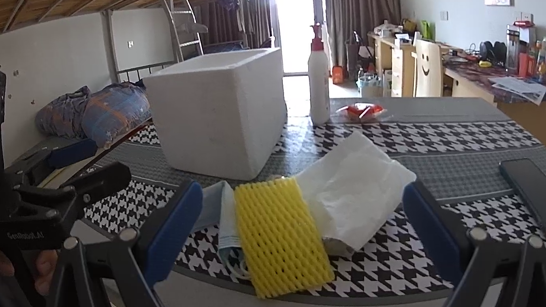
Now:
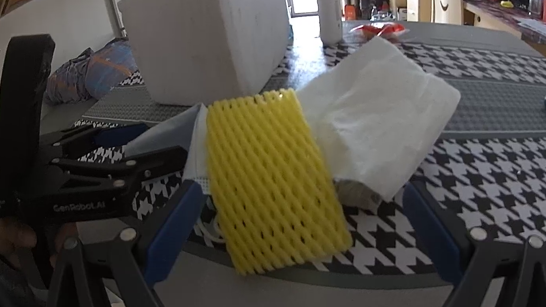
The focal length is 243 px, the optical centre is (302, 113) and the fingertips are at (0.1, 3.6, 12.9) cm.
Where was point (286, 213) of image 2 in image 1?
[292, 258]
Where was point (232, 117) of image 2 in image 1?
[253, 196]
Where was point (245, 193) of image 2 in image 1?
[265, 246]
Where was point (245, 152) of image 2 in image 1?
[265, 220]
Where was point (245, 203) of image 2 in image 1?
[266, 252]
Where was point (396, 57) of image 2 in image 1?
[369, 148]
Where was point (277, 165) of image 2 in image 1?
[286, 229]
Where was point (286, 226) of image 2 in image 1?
[292, 267]
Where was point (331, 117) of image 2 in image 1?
[320, 196]
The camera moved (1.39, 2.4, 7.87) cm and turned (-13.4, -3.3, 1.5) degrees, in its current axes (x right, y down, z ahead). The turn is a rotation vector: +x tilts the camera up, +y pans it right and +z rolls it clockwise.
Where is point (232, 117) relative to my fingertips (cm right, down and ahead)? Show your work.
Same point in image 1: (253, 196)
Lens distortion: small
Corrected for the turn = (253, 196) rotated by (13.4, 3.3, -1.5) degrees = (271, 137)
Shift in x = 271 - 232 = 39 px
Pixels from centre = 271 - 302 = -31 px
Depth = (focal length * move right - pixels from centre * move ahead) / shift = (243 * 1.39 - (-31) * 7.87) / 39 = (337.77 - (-243.97)) / 39 = 581.74 / 39 = 14.9 cm
Right of the camera = (x - centre x) * depth / focal length = (232 - 302) * 14.9 / 243 = -4.3 cm
Down from the camera = (y - centre y) * depth / focal length = (117 - 113) * 14.9 / 243 = 0.2 cm
From the fingertips = (right, down, depth) - fingertips = (-4.3, 0.2, 14.9) - (0.1, 3.6, 12.9) = (-4.4, -3.4, 2.0) cm
Would closing now pinch that exact spot? no
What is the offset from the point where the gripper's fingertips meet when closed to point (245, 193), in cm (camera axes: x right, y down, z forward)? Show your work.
Same point in image 1: (265, 246)
Lens distortion: large, but it has little effect on this depth
Corrected for the turn = (265, 246) rotated by (13.4, 3.3, -1.5) degrees = (284, 179)
Shift in x = 284 - 245 = 39 px
Pixels from centre = 284 - 302 = -18 px
Depth = (focal length * move right - pixels from centre * move ahead) / shift = (243 * 1.39 - (-18) * 7.87) / 39 = (337.77 - (-141.66)) / 39 = 479.43 / 39 = 12.3 cm
Right of the camera ~ -3.1 cm
Down from the camera ~ 4.3 cm
From the fingertips = (right, down, depth) - fingertips = (-3.1, 4.3, 12.3) - (0.1, 3.6, 12.9) = (-3.2, 0.7, -0.6) cm
Would closing now pinch that exact spot? maybe
